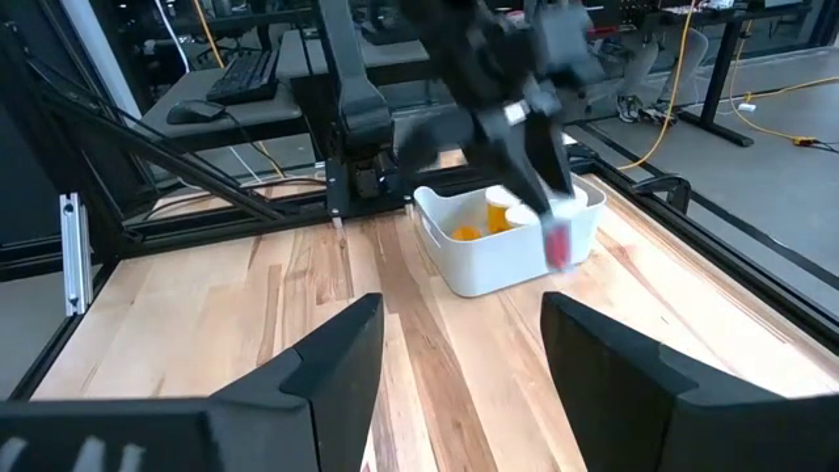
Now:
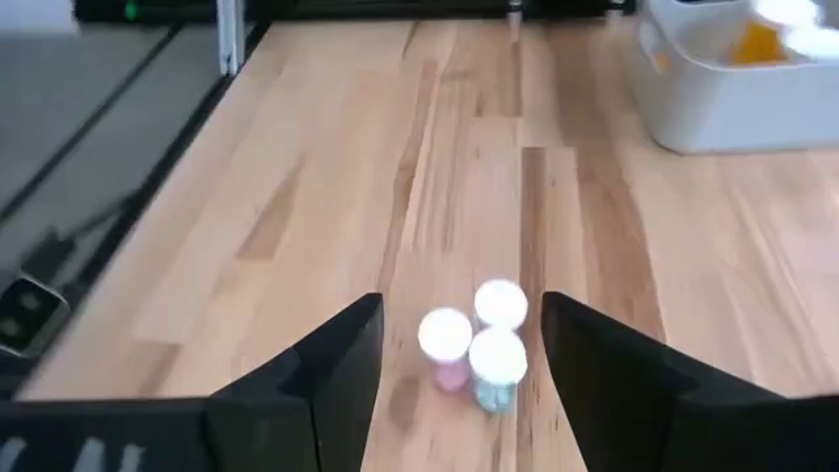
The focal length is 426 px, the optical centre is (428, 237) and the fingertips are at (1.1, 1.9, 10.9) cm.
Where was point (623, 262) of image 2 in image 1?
[448, 392]
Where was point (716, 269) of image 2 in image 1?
[513, 378]
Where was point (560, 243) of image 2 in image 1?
[398, 389]
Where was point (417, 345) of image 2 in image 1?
out of view
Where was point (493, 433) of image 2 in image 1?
out of view
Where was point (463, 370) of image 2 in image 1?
out of view
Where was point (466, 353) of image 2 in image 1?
out of view
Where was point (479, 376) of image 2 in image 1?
out of view
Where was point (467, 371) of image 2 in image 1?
out of view
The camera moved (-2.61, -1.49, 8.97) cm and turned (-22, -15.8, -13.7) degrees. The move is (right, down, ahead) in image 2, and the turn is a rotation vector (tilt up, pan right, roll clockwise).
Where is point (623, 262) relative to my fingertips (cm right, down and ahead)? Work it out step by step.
In image 1: (448, 392)
Lens distortion: small
With the camera's turn undone = (448, 392) rotated by (22, 15.8, 13.7) degrees = (547, 240)
Parallax in x = 547 - 623 = -76 px
Pixels from centre = 547 - 428 = 119 px
Depth = (focal length × move right - pixels from centre × move ahead) / parallax = (426 × (-2.61) - 119 × 8.97) / (-76) = (-1111.86 - 1067.43) / (-76) = -2179.29 / (-76) = 28.7 cm
Right of the camera = (x - centre x) × depth / focal length = (623 - 428) × 28.7 / 426 = 13.1 cm
Down from the camera = (y - centre y) × depth / focal length = (262 - 237) × 28.7 / 426 = 1.7 cm
From the fingertips = (right, down, depth) - fingertips = (13.1, 1.7, 28.7) - (1.1, 1.9, 10.9) = (12.0, -0.2, 17.8) cm
Between the fingers? no
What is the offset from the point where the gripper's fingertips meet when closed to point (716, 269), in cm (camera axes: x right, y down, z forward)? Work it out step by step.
In image 1: (513, 378)
Lens distortion: small
With the camera's turn undone = (513, 378) rotated by (22, 15.8, 13.7) degrees = (618, 246)
Parallax in x = 618 - 716 = -98 px
Pixels from centre = 618 - 428 = 190 px
Depth = (focal length × move right - pixels from centre × move ahead) / parallax = (426 × (-2.61) - 190 × 8.97) / (-98) = (-1111.86 - 1704.3) / (-98) = -2816.16 / (-98) = 28.7 cm
Right of the camera ≈ 19.6 cm
Down from the camera ≈ 2.2 cm
From the fingertips = (right, down, depth) - fingertips = (19.6, 2.2, 28.7) - (1.1, 1.9, 10.9) = (18.5, 0.3, 17.8) cm
Between the fingers? no
